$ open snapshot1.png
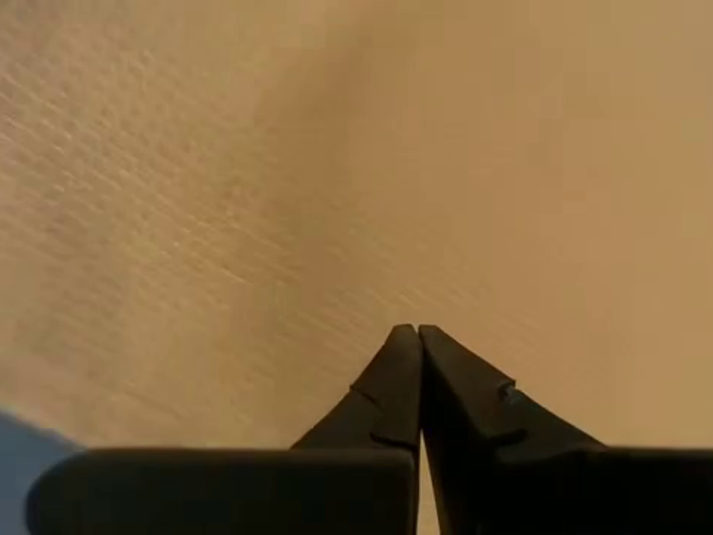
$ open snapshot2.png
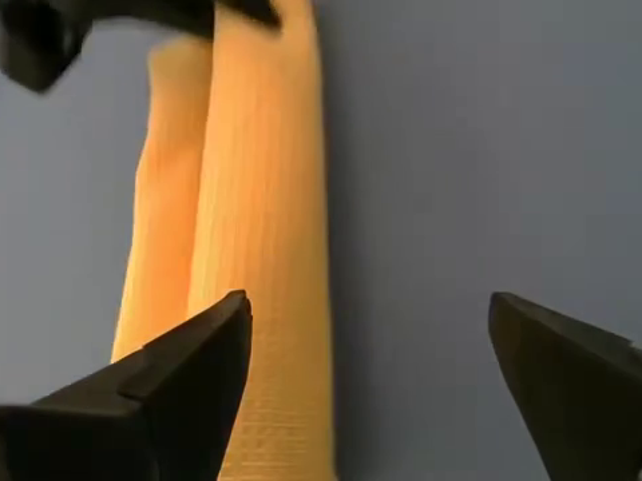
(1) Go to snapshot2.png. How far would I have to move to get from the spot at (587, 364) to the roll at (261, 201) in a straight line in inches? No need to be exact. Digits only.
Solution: 5
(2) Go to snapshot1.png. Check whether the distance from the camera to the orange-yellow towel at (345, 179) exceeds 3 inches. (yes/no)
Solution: yes
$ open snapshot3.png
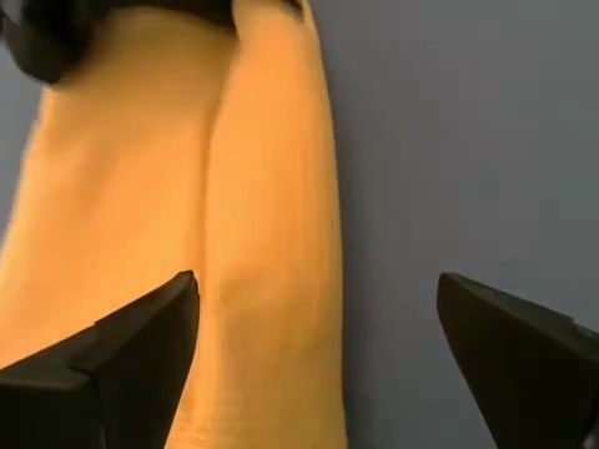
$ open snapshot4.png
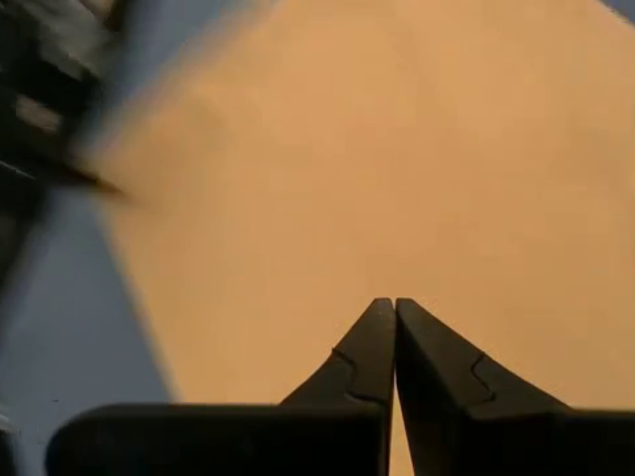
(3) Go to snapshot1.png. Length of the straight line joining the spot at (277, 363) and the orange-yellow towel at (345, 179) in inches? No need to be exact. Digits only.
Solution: 2
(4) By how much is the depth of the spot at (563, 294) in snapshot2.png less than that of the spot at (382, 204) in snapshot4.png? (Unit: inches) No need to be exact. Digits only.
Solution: 5
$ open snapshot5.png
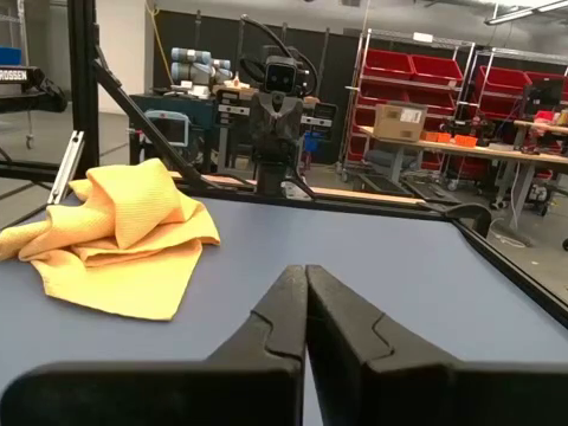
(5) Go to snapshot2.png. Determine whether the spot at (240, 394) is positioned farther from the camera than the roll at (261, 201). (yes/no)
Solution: no
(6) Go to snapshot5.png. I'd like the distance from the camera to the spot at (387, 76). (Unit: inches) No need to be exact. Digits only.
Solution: 161
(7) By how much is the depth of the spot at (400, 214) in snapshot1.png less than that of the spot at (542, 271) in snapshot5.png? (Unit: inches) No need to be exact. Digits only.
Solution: 103
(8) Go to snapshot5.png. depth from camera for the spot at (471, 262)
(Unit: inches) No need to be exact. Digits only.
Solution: 24
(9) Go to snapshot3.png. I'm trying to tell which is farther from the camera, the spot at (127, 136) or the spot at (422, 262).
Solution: spot at (127, 136)
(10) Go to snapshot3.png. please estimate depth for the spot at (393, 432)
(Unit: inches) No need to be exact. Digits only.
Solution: 5
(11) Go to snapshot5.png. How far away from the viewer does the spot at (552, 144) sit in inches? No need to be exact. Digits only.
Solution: 139
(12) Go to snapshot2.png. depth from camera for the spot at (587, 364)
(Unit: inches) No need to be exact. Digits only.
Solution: 3
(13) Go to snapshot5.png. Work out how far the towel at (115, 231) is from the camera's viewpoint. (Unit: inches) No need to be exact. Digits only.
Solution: 18
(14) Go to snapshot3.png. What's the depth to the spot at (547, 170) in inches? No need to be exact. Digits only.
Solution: 6
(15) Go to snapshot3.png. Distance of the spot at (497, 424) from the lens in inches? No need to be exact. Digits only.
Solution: 3
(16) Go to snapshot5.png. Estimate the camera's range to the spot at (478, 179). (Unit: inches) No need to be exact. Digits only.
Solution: 183
